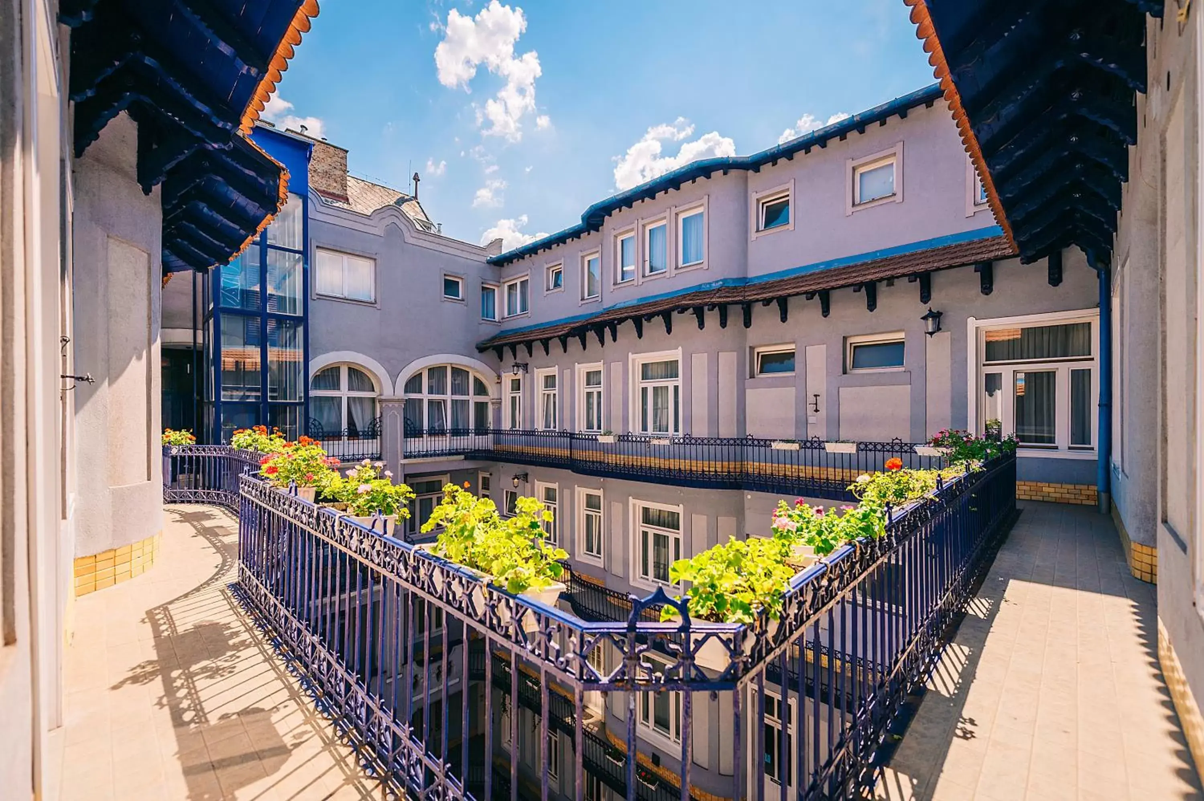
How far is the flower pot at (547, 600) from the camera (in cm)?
281.4
